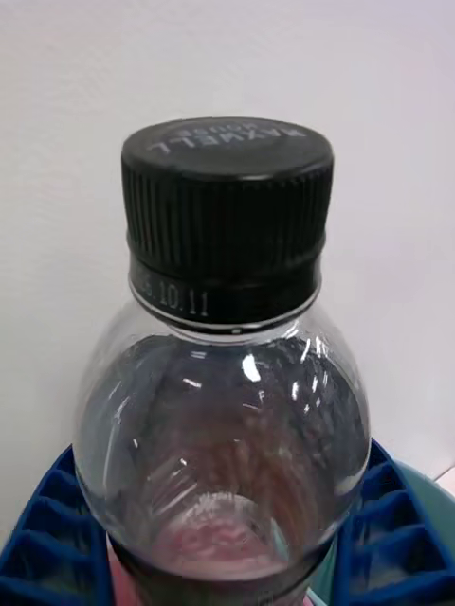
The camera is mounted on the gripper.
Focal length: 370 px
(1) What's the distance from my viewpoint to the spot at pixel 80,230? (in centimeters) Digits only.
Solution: 17.7
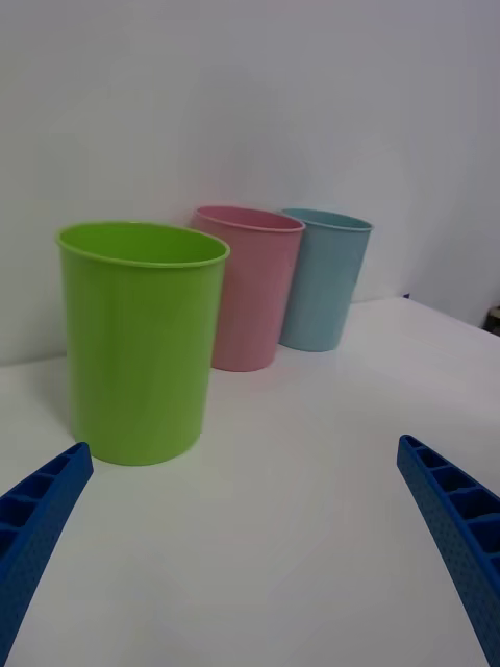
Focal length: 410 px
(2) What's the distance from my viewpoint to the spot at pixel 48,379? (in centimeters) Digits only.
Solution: 55.1
